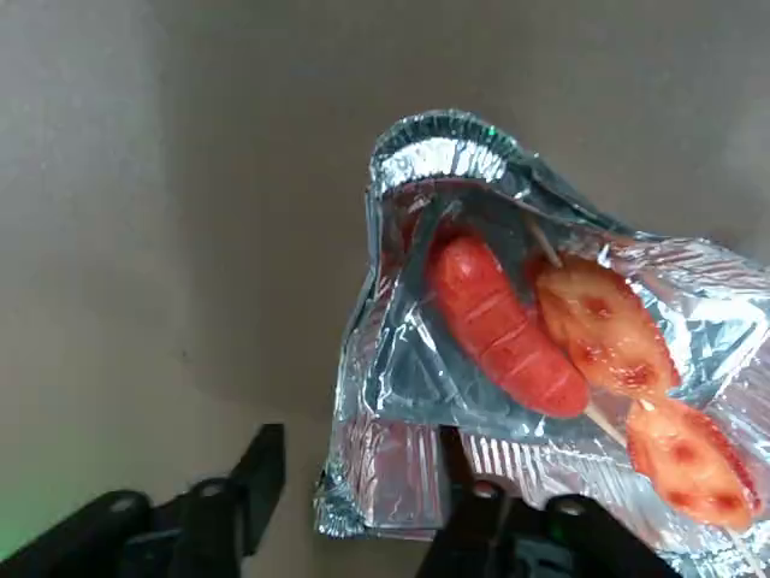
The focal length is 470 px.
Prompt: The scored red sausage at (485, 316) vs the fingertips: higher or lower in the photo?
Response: The scored red sausage at (485, 316) is higher in the photo.

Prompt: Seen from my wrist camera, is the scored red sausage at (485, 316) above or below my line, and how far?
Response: In the gripper's frame, the scored red sausage at (485, 316) sits relative to its pointing line, up or down, at 0.040 meters up.

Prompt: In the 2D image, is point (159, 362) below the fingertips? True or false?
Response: False.

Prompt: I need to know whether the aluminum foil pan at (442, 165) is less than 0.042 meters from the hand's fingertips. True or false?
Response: False

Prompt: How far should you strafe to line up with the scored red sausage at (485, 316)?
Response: The left/right gap between the gripper fingers and the scored red sausage at (485, 316) measures 0.045 meters to the right.

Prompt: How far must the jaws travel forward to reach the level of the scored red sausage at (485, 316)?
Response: The forward distance from the fingertips along the gripper's pointing direction to the scored red sausage at (485, 316) is 0.028 meters.

